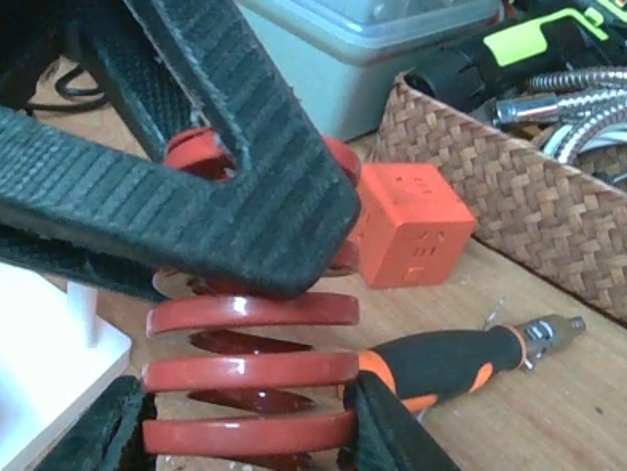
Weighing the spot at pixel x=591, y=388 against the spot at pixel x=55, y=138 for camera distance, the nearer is the spot at pixel x=55, y=138.
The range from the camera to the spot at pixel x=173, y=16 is 7 cm.
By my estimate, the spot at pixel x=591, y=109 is 45 cm from the camera.
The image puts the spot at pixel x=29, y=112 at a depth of 45 cm.
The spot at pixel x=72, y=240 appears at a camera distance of 7 cm.
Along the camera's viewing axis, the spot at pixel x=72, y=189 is 6 cm out.
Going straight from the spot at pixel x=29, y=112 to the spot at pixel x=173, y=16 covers 44 cm.
